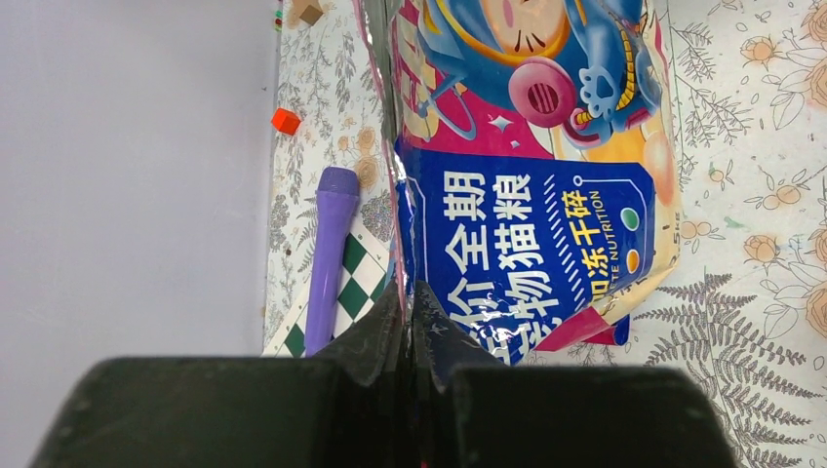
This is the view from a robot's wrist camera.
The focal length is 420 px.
Distance from the fingertips to the checkered board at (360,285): 13.7 in.
Relative to the gripper, the food bag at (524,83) is on the right.
The purple marker-like cylinder lies to the gripper's left.
